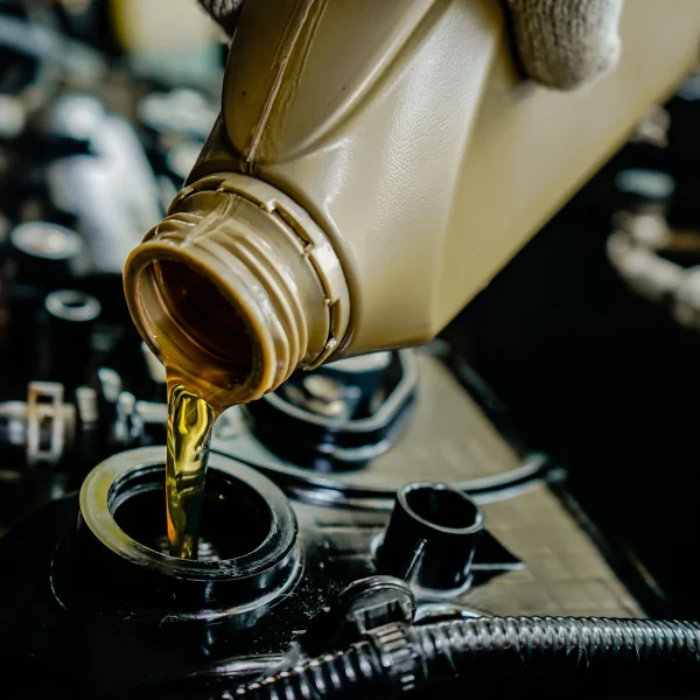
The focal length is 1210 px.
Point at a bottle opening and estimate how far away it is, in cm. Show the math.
Pixel: (205, 316)
Edges: (159, 260), (250, 373)
Span in pixels = √((250 − 159)² + (373 − 260)²) = 145 px
Real span ≈ 3.2 cm
Depth = focal length × real span ÷ span in pixels = 1210 × 3.2 ÷ 145 = 26.7 cm
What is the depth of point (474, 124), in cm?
28.6
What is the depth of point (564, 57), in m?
0.288
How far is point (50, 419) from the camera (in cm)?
34.1
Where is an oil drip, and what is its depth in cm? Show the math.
Pixel: (184, 466)
Edges: (170, 370), (184, 557)
Span in pixels = √((184 − 170)² + (557 − 370)²) = 188 px
Real span ≈ 4.5 cm
Depth = focal length × real span ÷ span in pixels = 1210 × 4.5 ÷ 188 = 29.0 cm
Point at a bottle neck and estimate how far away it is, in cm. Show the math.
Pixel: (237, 291)
Edges: (183, 190), (284, 379)
Span in pixels = √((284 − 183)² + (379 − 190)²) = 214 px
Real span ≈ 4.5 cm
Depth = focal length × real span ÷ span in pixels = 1210 × 4.5 ÷ 214 = 25.4 cm
